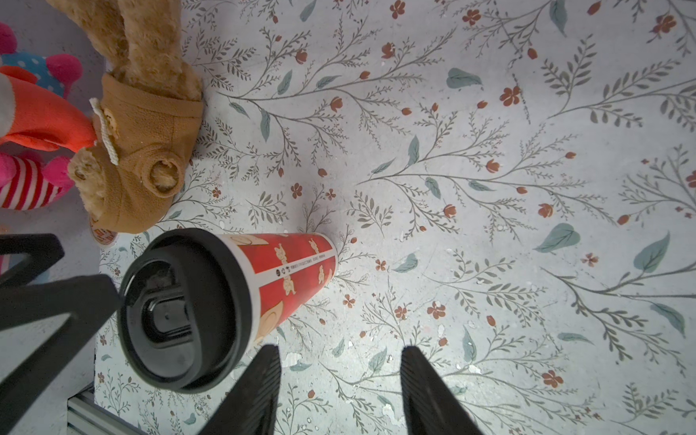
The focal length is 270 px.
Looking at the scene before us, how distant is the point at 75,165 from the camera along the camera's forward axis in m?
0.299

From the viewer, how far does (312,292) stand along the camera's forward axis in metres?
0.238

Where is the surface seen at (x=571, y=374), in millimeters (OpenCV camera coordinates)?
(193, 126, 240)

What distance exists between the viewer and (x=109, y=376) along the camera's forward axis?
0.460 m

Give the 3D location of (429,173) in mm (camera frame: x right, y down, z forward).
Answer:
(83, -42, 274)

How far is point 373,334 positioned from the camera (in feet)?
0.978

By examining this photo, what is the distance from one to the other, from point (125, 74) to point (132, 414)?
496 millimetres

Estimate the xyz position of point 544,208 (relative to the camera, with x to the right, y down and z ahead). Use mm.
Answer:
(174, -8, 242)

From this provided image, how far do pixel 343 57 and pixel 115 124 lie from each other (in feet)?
0.941

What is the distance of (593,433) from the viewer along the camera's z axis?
23.6 centimetres

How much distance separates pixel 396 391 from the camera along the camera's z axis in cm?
29.1

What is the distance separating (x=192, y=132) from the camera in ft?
1.114

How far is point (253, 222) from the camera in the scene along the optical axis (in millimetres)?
348

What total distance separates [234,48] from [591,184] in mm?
425

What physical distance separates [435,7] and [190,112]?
0.304m

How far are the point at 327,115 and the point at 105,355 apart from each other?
553mm

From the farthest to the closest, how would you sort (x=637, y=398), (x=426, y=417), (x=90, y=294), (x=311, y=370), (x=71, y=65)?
(x=71, y=65) → (x=311, y=370) → (x=637, y=398) → (x=90, y=294) → (x=426, y=417)

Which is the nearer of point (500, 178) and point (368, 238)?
point (500, 178)

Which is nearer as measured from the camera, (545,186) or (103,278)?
(103,278)

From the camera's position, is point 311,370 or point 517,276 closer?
point 517,276

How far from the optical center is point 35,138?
0.317 meters

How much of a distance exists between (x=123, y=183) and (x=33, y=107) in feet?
0.456

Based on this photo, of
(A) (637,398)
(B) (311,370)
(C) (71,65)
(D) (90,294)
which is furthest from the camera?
(C) (71,65)
